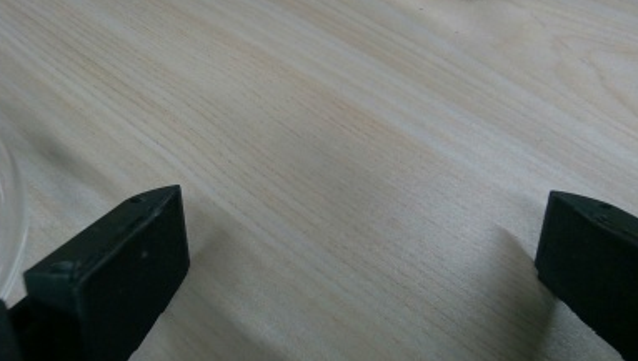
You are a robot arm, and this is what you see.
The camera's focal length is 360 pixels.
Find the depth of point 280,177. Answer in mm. Approx. 111mm
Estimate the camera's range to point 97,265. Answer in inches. Approx. 2.2in
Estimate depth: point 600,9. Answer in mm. Approx. 140mm
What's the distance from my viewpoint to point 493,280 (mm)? Approx. 97mm
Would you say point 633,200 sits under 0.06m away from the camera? No
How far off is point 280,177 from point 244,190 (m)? Approx. 0.012m
